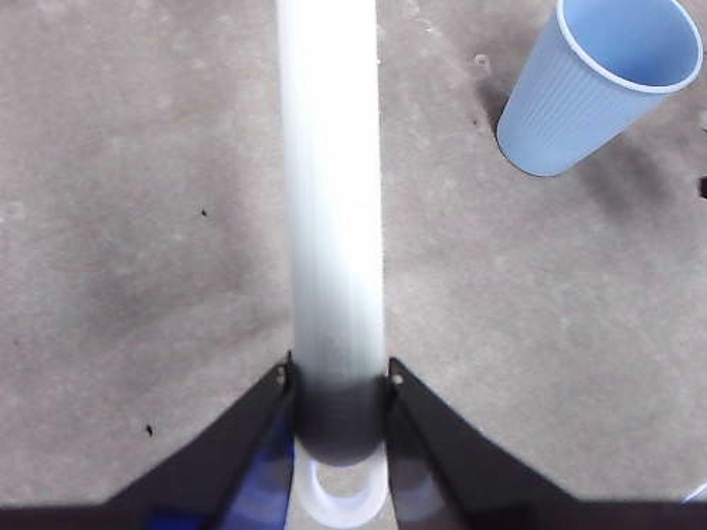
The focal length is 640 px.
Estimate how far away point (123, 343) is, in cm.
32.6
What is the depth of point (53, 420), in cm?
30.6
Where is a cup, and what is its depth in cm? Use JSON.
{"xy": [619, 44], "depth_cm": 36.7}
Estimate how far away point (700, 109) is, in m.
0.478
